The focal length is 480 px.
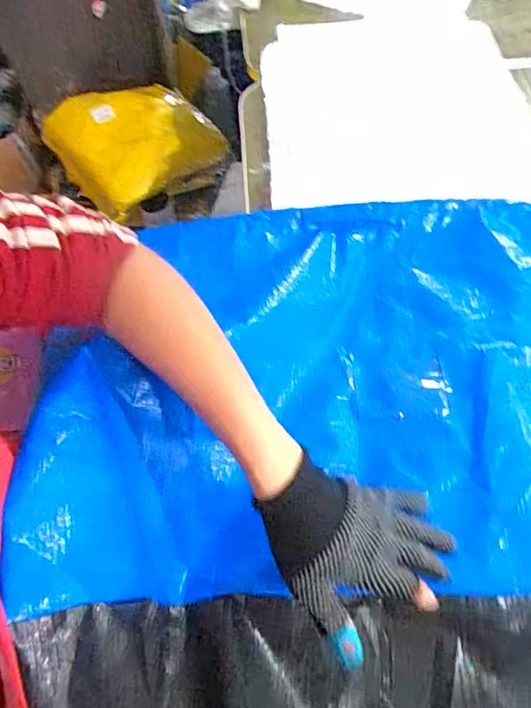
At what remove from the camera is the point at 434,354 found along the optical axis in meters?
0.50

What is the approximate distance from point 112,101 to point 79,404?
2.333 feet

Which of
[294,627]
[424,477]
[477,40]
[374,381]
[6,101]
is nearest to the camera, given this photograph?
[294,627]

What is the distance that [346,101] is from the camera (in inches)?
38.06

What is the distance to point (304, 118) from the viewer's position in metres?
1.01

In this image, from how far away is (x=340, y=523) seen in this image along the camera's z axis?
329 millimetres

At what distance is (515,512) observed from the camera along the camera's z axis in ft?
1.39

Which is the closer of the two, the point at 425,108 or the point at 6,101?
the point at 425,108

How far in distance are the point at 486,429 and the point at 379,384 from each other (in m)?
0.11

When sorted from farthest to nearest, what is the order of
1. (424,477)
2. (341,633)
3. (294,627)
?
(424,477)
(294,627)
(341,633)

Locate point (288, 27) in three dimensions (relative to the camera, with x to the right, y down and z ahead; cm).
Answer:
(3.8, -53.7, 79.6)

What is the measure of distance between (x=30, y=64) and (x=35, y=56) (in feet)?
0.08

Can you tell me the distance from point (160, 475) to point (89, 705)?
6.85 inches

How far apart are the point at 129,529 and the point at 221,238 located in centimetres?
33.2

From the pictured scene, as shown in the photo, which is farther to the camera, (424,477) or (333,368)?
(333,368)

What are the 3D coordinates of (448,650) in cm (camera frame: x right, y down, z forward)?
(14.8, 23.9, 39.1)

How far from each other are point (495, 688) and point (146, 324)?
390mm

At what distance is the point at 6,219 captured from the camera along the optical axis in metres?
0.29

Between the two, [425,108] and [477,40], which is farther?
[425,108]

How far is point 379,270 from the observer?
21.91 inches

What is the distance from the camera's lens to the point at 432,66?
36.25 inches

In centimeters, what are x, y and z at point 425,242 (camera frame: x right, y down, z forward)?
(18.9, -13.1, 56.9)

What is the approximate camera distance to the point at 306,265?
0.53 m
